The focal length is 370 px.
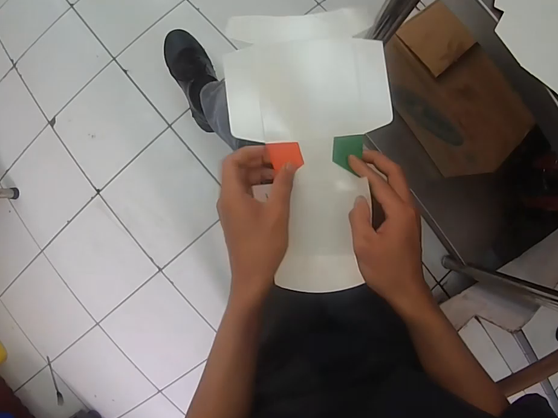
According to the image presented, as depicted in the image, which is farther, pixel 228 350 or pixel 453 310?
pixel 453 310

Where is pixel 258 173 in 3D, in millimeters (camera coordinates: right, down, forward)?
(-22, -39, 405)

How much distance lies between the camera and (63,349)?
1055 millimetres

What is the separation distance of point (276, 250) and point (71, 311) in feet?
3.33

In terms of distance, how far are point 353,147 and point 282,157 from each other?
76 millimetres

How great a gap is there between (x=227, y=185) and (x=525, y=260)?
860 millimetres

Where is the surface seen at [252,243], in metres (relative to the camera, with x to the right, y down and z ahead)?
(-0.025, 0.032, 0.343)

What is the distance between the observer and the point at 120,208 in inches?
40.16

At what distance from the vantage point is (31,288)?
1.04 m

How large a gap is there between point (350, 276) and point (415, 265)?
0.245 feet

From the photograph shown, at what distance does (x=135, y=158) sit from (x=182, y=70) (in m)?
0.33

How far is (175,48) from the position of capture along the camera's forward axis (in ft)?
2.70

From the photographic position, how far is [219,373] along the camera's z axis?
35.6cm

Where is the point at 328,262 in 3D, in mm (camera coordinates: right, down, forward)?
(53, 58, 395)

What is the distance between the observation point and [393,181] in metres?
0.36

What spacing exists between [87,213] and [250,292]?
88.1 cm

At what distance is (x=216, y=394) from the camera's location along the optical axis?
0.35 metres

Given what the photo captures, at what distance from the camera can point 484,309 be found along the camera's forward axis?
0.81m

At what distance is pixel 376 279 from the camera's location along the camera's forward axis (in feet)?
1.13
